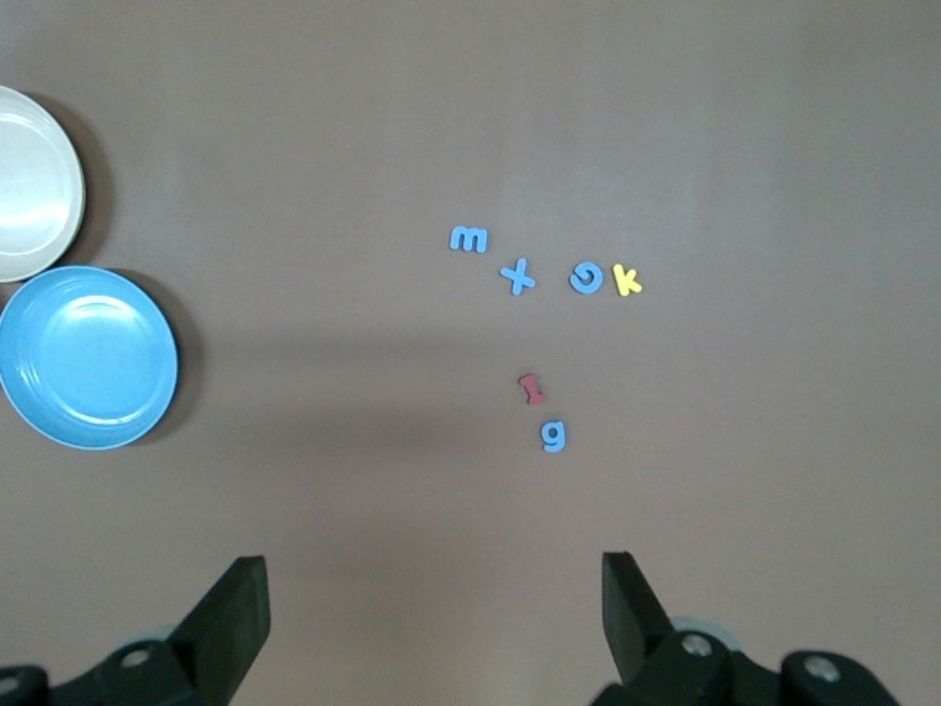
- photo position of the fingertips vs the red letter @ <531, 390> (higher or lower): lower
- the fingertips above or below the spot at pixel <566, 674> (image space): above
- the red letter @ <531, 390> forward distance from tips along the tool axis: 17.3in
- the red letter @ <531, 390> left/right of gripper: right
